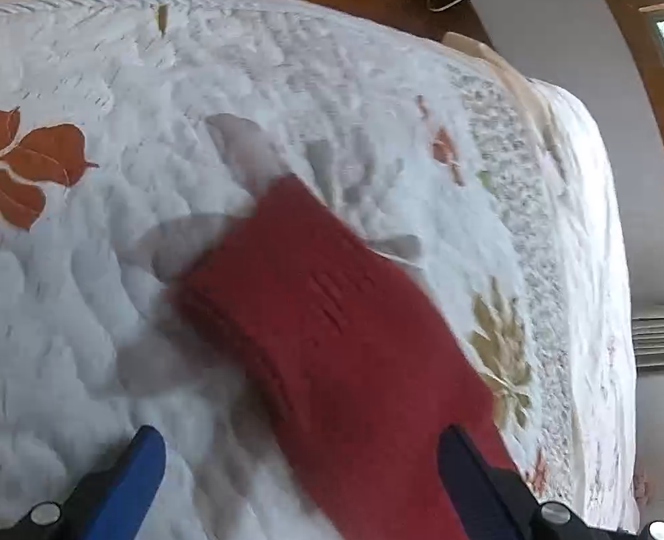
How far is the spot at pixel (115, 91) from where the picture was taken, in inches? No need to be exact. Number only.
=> 5
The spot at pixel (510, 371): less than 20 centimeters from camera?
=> nope
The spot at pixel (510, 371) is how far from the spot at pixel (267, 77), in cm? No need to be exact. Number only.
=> 33
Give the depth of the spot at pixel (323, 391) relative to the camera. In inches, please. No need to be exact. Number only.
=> 7
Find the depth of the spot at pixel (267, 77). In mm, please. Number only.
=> 199
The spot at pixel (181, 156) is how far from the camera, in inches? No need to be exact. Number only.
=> 6
